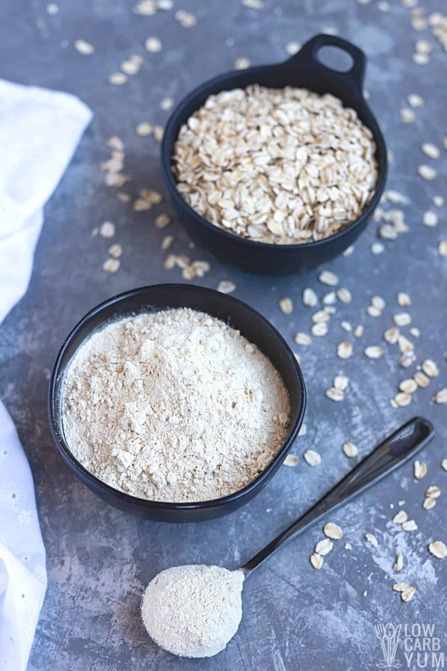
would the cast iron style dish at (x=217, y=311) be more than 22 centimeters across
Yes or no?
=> no
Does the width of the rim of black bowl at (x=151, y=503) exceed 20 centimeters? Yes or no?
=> no
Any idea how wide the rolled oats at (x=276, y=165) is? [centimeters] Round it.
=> 11
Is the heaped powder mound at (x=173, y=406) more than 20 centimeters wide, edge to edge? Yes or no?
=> no
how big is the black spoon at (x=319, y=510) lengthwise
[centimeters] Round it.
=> 18
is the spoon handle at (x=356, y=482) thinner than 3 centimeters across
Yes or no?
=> yes
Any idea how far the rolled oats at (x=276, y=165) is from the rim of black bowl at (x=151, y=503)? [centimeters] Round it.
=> 20
